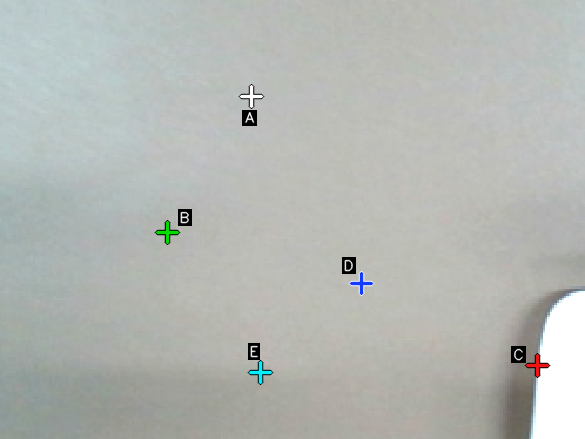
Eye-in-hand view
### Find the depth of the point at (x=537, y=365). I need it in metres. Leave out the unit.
0.282

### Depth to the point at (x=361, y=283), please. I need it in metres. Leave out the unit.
0.305

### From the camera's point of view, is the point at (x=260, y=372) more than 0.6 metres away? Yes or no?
No.

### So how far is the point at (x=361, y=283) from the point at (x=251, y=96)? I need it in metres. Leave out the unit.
0.088

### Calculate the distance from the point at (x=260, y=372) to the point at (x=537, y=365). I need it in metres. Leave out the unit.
0.118

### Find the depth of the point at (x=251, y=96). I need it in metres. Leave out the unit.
0.302

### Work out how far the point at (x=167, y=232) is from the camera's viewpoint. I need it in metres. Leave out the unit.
0.312

